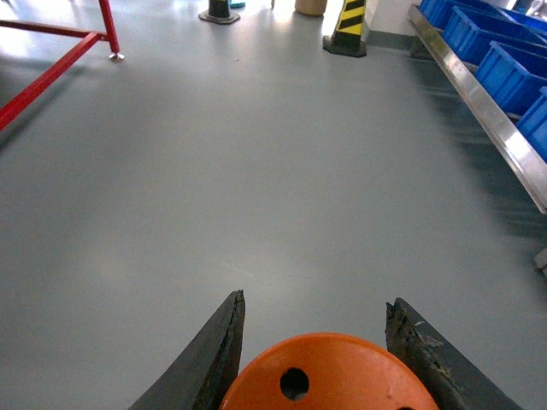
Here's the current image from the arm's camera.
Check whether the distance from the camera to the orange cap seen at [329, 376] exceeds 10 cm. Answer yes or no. No
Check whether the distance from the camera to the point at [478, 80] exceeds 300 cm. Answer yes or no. No
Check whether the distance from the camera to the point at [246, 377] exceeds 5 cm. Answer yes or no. Yes
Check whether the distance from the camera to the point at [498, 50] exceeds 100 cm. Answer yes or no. Yes
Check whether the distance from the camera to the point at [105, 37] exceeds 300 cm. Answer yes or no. No
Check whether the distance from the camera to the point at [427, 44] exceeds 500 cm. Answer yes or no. No
